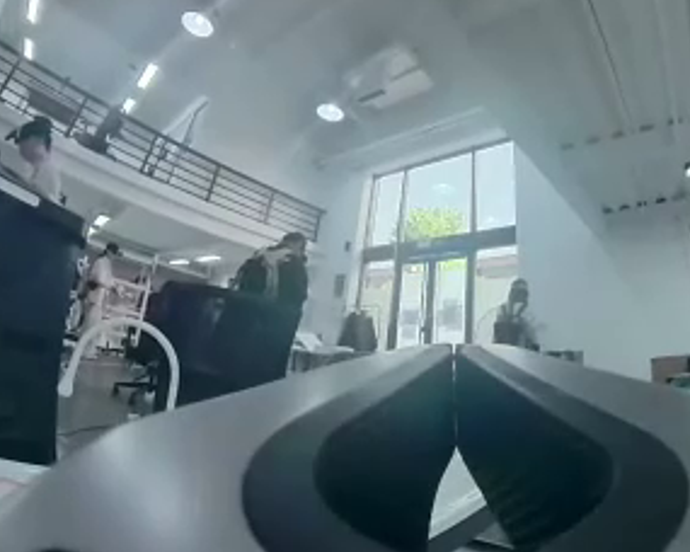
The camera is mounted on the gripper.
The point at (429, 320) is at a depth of 614.8 centimetres.
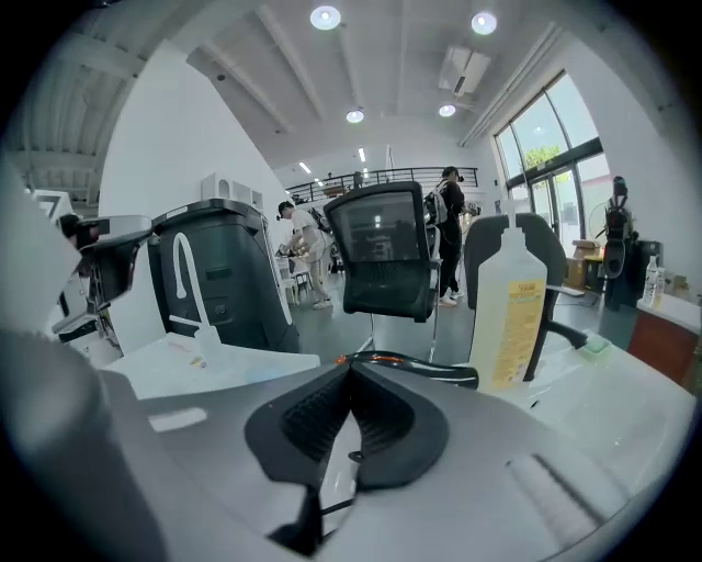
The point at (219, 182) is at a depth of 144.7 centimetres.
